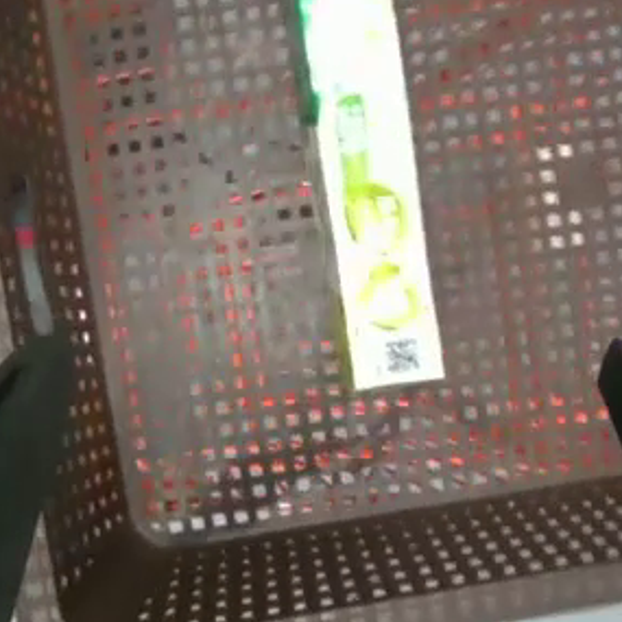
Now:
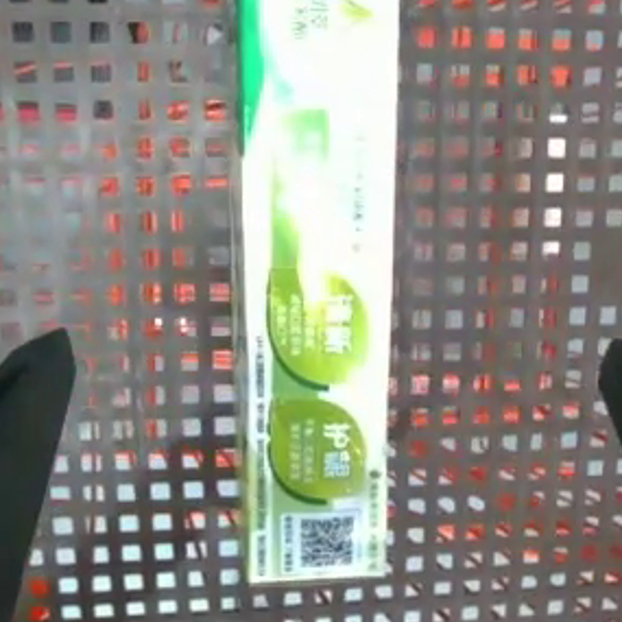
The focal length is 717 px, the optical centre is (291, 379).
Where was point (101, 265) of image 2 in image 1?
[231, 228]
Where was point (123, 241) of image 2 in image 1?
[243, 210]
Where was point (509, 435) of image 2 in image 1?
[525, 309]
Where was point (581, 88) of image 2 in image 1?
[527, 69]
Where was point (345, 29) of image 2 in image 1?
[366, 45]
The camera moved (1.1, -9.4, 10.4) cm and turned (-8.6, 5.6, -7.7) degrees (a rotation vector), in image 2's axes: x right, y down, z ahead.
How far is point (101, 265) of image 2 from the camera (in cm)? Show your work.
In image 1: (231, 228)
Lens distortion: small
Without the rotation = (231, 228) rotated by (8.6, -5.6, 7.7) degrees = (185, 97)
Disparity in y = 97 - 265 = -168 px
Pixels from centre = 97 - 379 = -282 px
Depth = (focal length * move down - pixels from centre * move ahead) / disparity = (717 * (-9.4) - (-282) * 10.4) / (-168) = (-6739.8 - (-2932.8)) / (-168) = -3807 / (-168) = 22.7 cm
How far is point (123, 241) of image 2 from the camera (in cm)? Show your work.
In image 1: (243, 210)
Lens distortion: small
Without the rotation = (243, 210) rotated by (8.6, -5.6, 7.7) degrees = (200, 79)
Disparity in y = 79 - 241 = -162 px
Pixels from centre = 79 - 379 = -300 px
Depth = (focal length * move down - pixels from centre * move ahead) / disparity = (717 * (-9.4) - (-300) * 10.4) / (-162) = (-6739.8 - (-3120)) / (-162) = -3619.8 / (-162) = 22.3 cm
